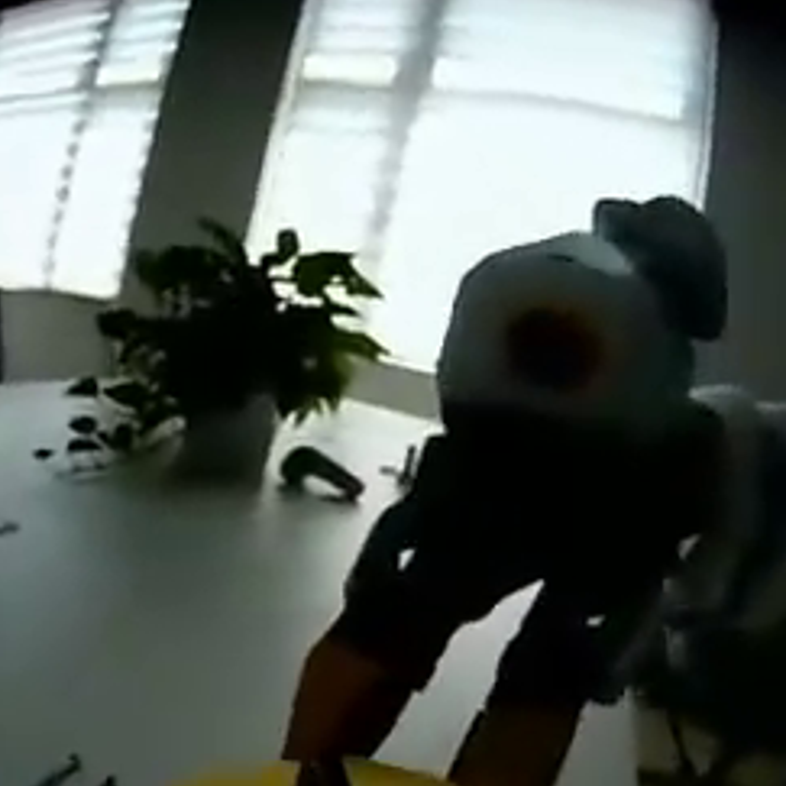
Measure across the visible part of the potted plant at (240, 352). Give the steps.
True span ≈ 38.1 cm
Endpoints: (99, 328), (351, 371)
Span in pixels = √((351 − 99)² + (371 − 328)²) = 256 px
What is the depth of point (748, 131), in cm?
195.5
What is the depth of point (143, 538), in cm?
66.6
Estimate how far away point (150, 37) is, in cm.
301.0
